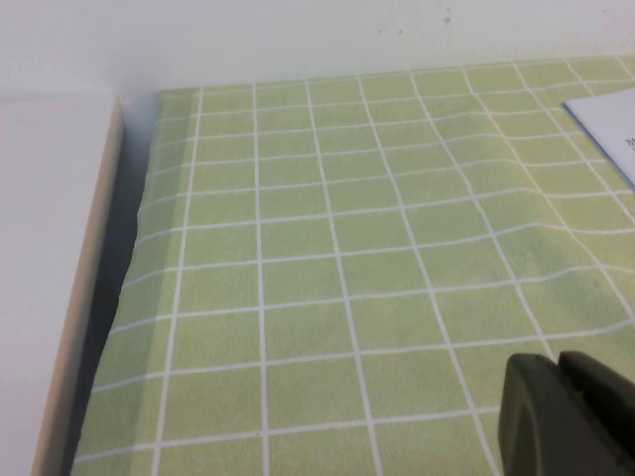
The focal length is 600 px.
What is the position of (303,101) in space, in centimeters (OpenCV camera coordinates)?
(-1.0, -13.4, 55.5)

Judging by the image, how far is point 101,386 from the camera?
0.310 meters

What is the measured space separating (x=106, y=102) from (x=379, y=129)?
0.869 ft

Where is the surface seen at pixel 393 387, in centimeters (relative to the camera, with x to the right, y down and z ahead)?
(4.0, 7.2, 30.4)

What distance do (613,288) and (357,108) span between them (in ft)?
0.905

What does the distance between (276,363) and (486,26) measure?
1.353 feet

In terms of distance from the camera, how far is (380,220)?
411mm

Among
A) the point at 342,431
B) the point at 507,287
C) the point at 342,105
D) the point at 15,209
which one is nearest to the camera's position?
the point at 342,431

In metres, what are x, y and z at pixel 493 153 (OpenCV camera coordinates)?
(0.140, -0.073, 0.470)

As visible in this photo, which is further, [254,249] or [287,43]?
[287,43]

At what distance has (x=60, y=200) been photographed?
0.455 meters

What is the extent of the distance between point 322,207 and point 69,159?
8.92 inches

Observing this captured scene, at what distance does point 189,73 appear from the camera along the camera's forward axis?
0.578 metres

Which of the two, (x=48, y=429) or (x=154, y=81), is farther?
(x=154, y=81)

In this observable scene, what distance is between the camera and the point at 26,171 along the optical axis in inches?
19.25

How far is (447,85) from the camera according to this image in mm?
564

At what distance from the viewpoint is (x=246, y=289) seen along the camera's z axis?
0.364 meters

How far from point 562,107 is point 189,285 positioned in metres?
0.360

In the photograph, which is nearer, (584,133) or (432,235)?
(432,235)

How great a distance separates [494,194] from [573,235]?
0.204 feet

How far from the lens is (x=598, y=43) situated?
592mm

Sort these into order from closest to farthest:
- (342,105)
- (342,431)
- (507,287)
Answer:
(342,431) < (507,287) < (342,105)

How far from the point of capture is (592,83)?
55.2 cm
